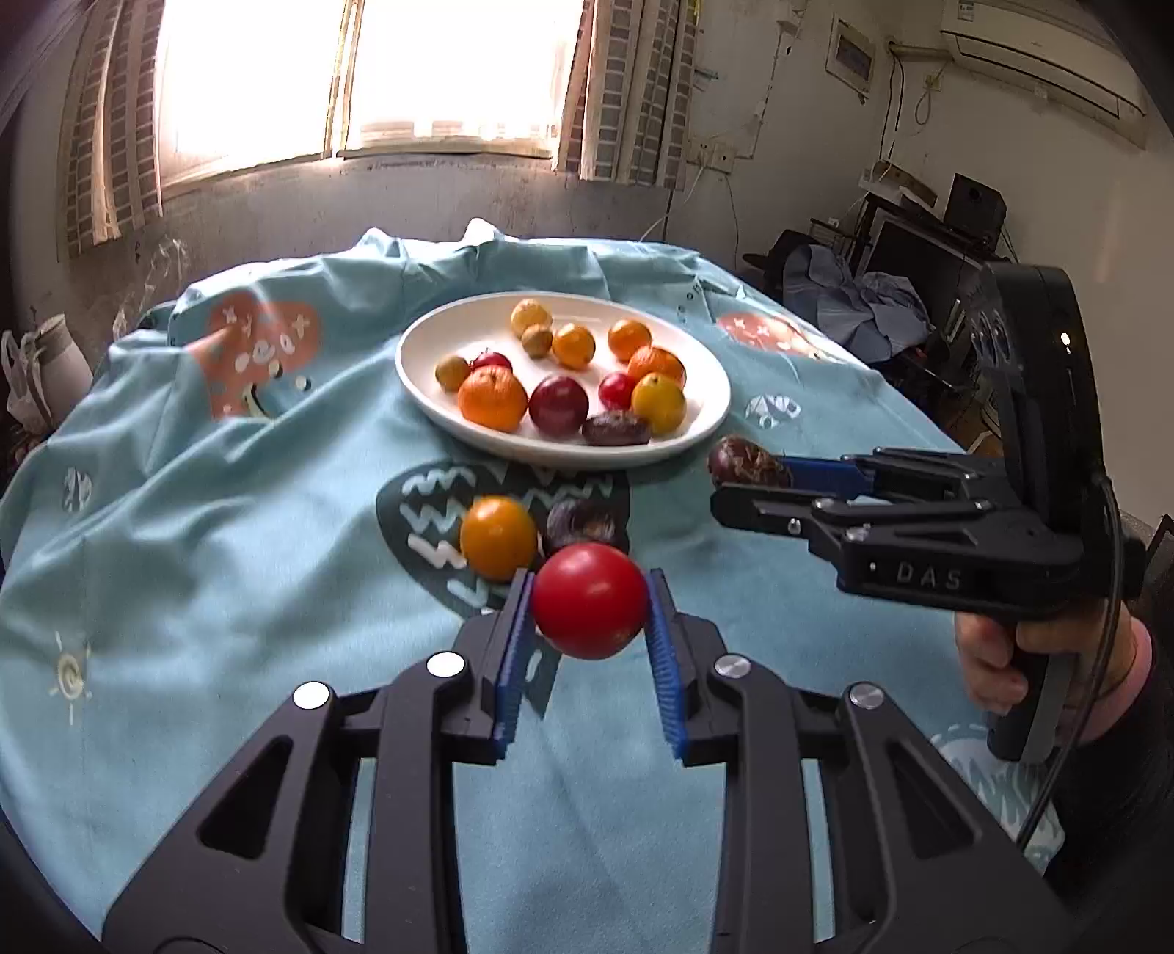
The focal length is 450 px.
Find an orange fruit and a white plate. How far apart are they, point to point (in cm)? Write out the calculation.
Orange fruit: pixel (491, 398), depth ≈ 26.7 cm
White plate: pixel (470, 326), depth ≈ 38.0 cm
Offset in the image plane ≈ 9.5 cm
Depth offset = 38.0 − 26.7 = 11.3 cm
Total distance = √(offset in the image plane² + depth offset²) = √(9.5² + 11.3²) = 14.8 cm
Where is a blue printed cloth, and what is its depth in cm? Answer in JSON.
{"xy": [230, 531], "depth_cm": 18.8}
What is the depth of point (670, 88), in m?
0.775
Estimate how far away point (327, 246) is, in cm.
86.7
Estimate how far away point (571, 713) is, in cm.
16.8
